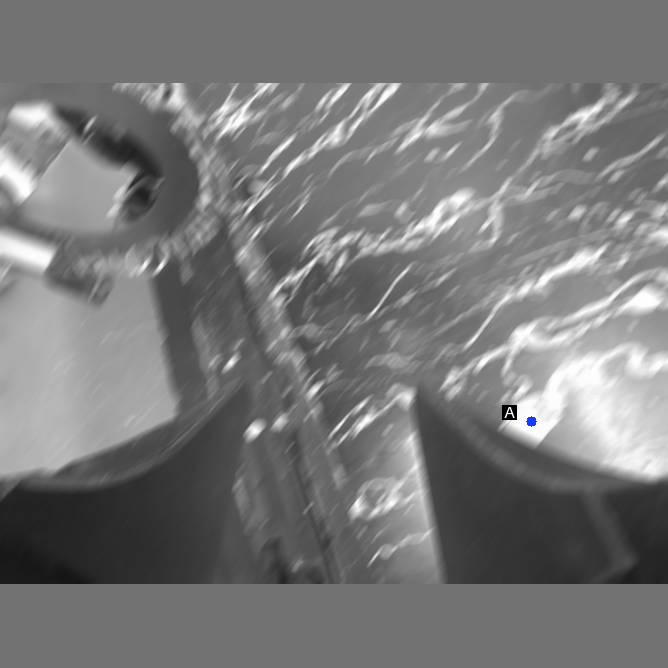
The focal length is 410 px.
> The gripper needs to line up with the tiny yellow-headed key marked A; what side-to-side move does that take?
137mm to the right
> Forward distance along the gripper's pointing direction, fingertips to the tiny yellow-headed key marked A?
about 56mm
